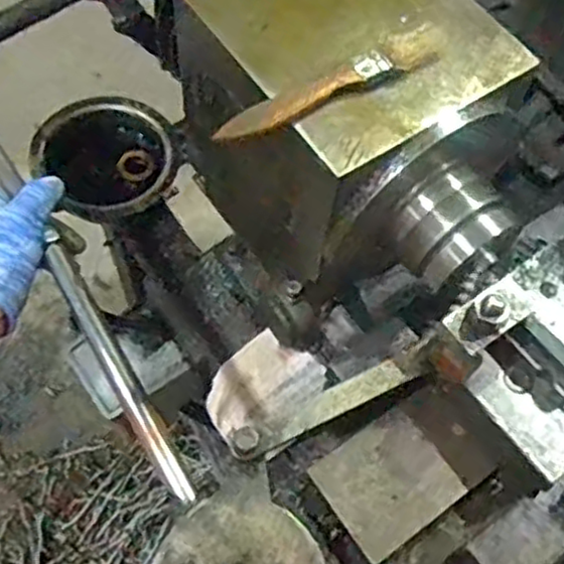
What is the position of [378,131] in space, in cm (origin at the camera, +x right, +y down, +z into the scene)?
(5.4, -8.4, 39.6)

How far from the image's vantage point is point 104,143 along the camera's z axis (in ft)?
2.284

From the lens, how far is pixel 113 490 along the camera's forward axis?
48.96 inches

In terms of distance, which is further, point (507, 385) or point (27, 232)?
point (27, 232)

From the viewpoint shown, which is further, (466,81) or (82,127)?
(82,127)

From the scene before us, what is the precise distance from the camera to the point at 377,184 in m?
0.400

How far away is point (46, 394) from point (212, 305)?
0.777 meters

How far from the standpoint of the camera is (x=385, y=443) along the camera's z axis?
1.494 ft

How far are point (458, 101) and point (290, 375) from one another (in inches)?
11.62

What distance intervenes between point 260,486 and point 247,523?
0.071 ft

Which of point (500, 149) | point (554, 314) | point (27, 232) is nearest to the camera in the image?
point (554, 314)

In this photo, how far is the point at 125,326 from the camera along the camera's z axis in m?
0.698

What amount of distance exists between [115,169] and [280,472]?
37.9 cm

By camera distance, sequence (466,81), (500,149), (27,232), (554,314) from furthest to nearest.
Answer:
(500,149)
(27,232)
(554,314)
(466,81)

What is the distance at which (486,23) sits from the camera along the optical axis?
1.426ft

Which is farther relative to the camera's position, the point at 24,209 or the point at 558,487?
the point at 24,209

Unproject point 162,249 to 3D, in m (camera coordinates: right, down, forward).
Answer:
(-0.117, -0.032, 0.705)

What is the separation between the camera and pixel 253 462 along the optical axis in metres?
0.437

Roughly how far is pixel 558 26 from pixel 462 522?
0.421 m

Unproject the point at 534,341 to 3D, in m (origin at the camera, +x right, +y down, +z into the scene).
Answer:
(0.150, 0.036, 0.424)

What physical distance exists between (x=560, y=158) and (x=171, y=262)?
1.275 ft

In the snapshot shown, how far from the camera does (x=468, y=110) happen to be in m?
0.411

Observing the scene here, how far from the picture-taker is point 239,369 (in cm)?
64.2
